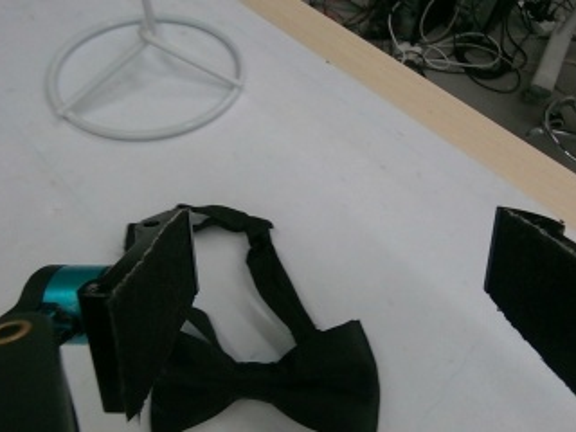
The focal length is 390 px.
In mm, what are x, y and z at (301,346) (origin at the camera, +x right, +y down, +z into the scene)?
(6, 56, 168)

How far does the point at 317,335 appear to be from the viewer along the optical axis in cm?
16.9

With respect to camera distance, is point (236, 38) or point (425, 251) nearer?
point (425, 251)

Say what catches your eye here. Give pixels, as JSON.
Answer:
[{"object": "bow tie", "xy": [279, 373]}]

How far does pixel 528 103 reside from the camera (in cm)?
127.6

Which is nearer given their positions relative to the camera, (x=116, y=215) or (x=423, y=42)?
(x=116, y=215)

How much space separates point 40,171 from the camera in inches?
9.36

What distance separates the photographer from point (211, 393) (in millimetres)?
164

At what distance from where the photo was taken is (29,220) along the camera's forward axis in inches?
8.66

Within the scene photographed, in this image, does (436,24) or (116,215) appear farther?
(436,24)

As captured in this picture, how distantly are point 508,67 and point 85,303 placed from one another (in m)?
1.62

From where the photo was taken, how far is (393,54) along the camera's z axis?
1330 mm

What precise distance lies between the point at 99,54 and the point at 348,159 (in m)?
0.20

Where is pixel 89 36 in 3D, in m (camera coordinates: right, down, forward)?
(-0.155, -0.140, 0.308)

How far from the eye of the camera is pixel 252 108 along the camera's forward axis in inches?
10.88

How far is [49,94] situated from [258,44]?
157 mm

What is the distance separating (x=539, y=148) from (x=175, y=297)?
1.33m

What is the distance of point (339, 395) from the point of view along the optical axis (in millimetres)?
159
